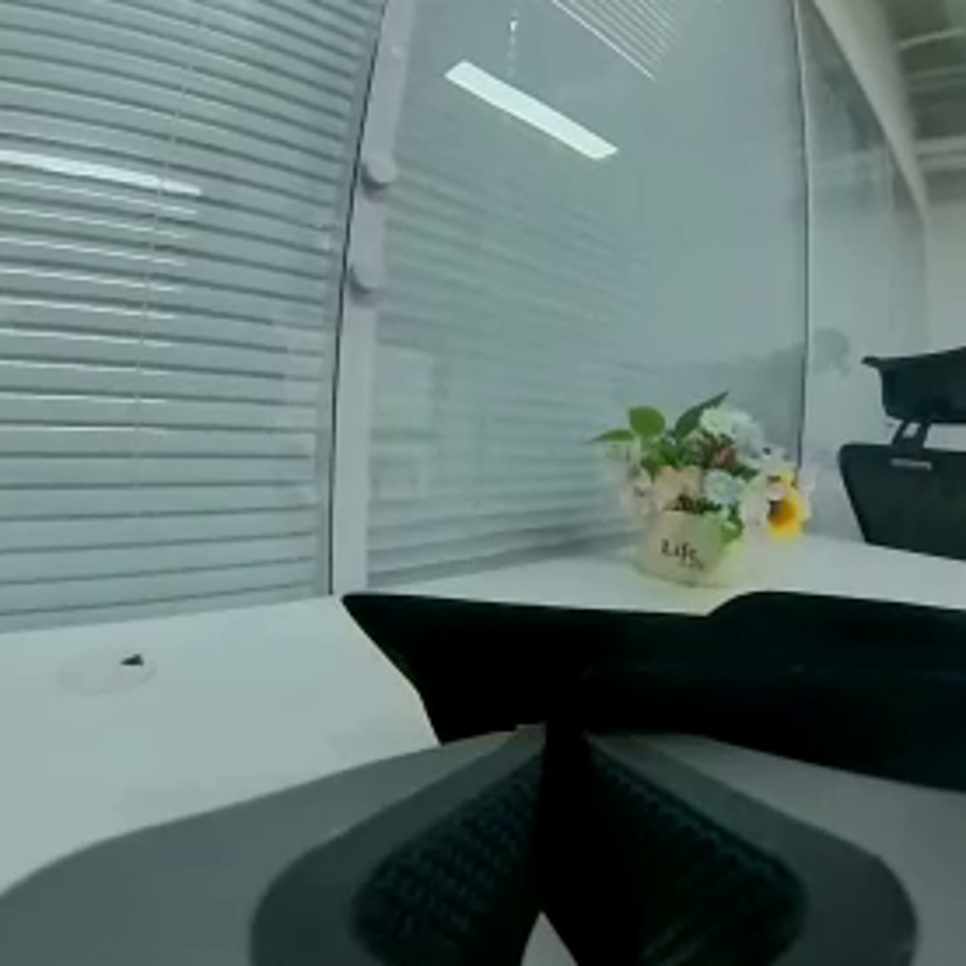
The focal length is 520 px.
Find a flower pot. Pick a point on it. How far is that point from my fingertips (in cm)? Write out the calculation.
Where the fingertips would meet: at (588, 697), depth ≈ 11.0 cm
Flower pot: at (691, 551), depth ≈ 54.9 cm
Forward = object depth − fingertip depth = 54.9 − 11.0 = 43.9 cm
Right of the fingertips ≈ 14.1 cm
Down from the fingertips ≈ 4.9 cm
Distance = √(forward² + right² + down²) = √(43.9² + 14.1² + 4.9²) = 46.4 cm
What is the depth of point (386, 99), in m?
0.429
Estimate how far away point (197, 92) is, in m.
0.325
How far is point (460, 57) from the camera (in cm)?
48.8
